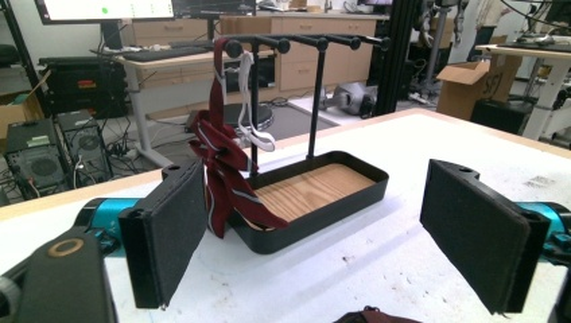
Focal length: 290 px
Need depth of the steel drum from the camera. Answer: I can't tell, because I don't see any steel drum.
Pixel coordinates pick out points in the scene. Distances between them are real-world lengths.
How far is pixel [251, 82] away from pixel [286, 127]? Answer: 2.16 m
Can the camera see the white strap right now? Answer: yes
